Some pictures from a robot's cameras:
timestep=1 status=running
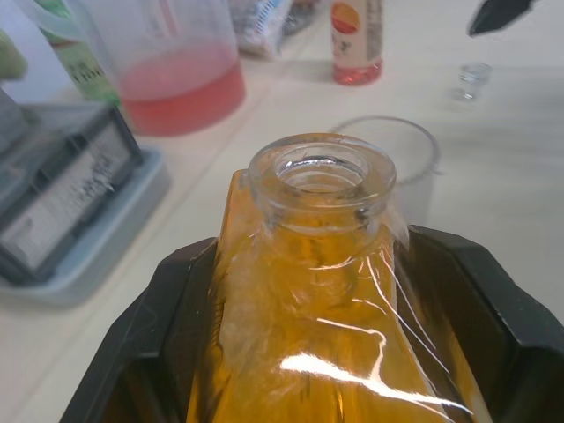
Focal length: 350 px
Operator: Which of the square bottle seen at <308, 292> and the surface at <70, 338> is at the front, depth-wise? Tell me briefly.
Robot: Closer: the square bottle seen at <308, 292>
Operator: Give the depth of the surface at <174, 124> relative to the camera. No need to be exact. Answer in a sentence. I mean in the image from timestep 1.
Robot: It's roughly 41 cm from the lens.
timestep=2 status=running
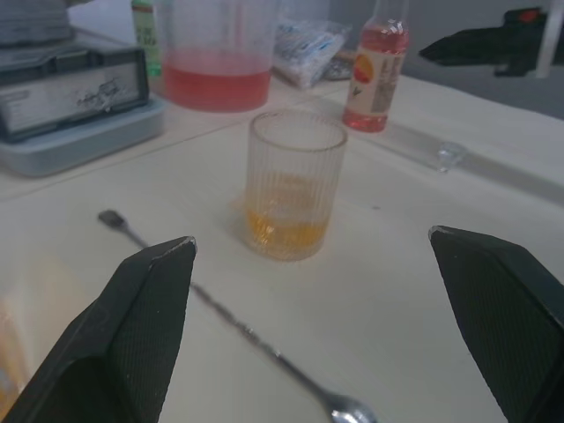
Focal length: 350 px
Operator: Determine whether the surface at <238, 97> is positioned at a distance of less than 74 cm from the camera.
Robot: Yes.
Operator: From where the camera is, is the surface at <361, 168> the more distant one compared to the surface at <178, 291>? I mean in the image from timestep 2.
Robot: Yes.
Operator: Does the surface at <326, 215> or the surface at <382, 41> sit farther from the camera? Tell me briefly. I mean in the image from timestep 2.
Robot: The surface at <382, 41>, by depth.
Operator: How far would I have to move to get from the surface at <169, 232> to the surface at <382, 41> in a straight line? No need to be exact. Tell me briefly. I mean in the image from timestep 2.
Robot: 34 cm or so.
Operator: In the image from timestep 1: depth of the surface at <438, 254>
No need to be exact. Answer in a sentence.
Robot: The surface at <438, 254> sits about 8 cm away.
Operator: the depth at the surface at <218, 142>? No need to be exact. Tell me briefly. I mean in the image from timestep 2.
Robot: About 41 cm from the camera.
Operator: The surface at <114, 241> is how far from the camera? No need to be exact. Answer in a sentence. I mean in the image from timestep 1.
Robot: It's about 28 cm away.
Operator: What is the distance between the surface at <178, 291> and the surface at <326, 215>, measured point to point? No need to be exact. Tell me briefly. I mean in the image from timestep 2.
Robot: approx 19 cm
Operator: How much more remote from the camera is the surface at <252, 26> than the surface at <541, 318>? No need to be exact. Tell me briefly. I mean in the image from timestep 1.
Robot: Close to 46 cm.
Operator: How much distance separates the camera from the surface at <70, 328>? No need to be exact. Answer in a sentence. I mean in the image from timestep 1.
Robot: The surface at <70, 328> sits about 26 cm away.
